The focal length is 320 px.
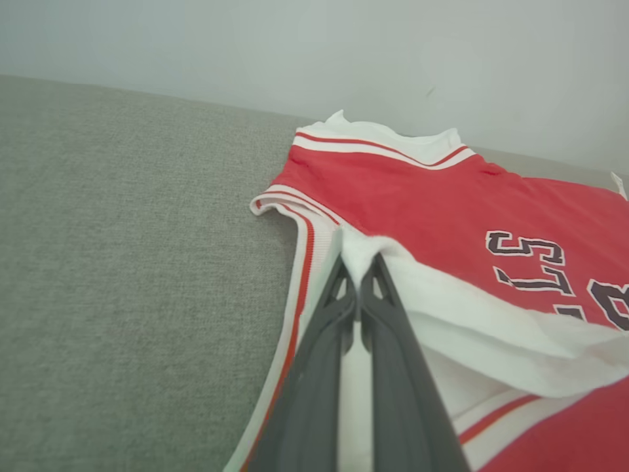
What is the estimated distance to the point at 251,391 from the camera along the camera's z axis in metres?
0.123

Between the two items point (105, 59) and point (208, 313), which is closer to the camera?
point (208, 313)

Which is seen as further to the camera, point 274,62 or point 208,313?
point 274,62

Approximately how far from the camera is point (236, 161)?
0.743ft

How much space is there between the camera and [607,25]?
40.1 cm

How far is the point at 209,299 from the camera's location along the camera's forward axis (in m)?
0.146

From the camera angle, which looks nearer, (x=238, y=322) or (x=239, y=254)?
(x=238, y=322)

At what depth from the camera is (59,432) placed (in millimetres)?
105

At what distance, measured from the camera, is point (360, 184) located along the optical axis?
229 millimetres

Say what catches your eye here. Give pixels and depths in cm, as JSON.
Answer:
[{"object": "garment", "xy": [458, 209], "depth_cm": 23.6}]

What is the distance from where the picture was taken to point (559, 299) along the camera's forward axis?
7.27 inches

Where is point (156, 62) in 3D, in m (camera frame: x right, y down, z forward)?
(-0.189, -0.210, 0.405)

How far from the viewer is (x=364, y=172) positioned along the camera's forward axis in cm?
24.4

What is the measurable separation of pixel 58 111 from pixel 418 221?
0.264 metres

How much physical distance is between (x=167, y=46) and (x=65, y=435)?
1.378 feet

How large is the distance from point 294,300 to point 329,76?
375mm

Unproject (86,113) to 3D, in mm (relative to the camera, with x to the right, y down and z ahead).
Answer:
(-162, -87, 241)

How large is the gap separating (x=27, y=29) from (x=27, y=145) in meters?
0.285
